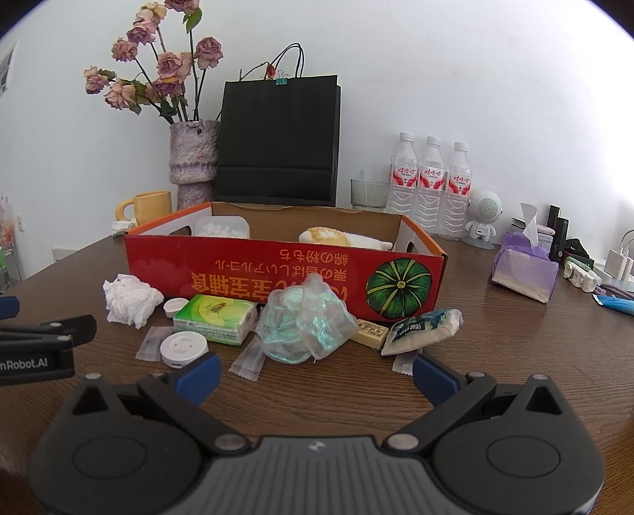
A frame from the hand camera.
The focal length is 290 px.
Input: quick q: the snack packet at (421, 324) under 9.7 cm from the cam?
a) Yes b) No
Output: b
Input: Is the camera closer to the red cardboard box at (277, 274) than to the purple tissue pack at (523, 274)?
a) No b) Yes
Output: b
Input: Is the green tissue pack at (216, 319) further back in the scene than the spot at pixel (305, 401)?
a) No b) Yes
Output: b
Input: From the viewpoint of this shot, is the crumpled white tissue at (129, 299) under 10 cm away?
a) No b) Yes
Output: a
